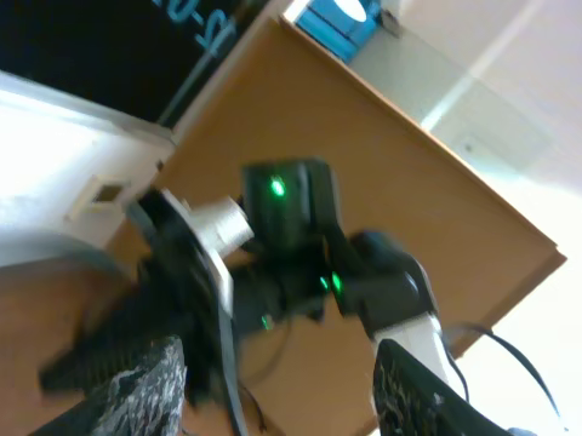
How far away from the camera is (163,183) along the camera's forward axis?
42.06 inches

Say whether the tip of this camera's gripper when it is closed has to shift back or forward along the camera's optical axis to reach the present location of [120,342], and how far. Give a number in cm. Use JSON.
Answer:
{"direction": "forward", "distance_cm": 13.0}

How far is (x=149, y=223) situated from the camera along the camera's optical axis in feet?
0.71

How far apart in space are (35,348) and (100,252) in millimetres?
414

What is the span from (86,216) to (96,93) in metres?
0.31

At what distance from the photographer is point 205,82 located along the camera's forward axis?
3.371 feet

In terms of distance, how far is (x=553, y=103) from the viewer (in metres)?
1.91

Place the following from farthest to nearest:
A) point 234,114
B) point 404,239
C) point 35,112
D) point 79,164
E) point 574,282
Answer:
1. point 574,282
2. point 234,114
3. point 404,239
4. point 79,164
5. point 35,112

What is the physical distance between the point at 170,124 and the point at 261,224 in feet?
2.75

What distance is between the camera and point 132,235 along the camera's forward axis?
3.587 feet

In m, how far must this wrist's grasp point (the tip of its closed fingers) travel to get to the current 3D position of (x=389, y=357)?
0.03

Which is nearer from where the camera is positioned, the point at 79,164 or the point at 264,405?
the point at 79,164

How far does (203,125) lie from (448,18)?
4.950 ft

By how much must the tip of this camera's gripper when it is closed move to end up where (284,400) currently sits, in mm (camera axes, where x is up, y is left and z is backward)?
(-437, 15, -917)

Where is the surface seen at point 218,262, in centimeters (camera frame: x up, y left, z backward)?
(-2.5, 4.2, -22.7)

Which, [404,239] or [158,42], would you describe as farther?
[404,239]

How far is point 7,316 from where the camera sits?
725 millimetres

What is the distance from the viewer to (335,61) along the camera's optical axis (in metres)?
0.92

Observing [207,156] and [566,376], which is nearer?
[207,156]

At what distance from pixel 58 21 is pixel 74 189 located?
1.149 feet

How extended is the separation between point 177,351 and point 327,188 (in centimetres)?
21.8

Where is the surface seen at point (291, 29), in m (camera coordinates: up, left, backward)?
(0.456, -0.001, -0.948)

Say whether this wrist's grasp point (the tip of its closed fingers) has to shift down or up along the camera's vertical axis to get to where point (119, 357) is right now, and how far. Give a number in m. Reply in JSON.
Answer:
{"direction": "down", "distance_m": 0.046}

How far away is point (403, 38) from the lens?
1933mm

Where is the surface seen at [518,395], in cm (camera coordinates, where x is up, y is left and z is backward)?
(-99.3, -127.0, -219.0)

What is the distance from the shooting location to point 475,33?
1.88m

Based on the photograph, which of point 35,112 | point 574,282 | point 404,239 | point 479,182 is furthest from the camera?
point 574,282
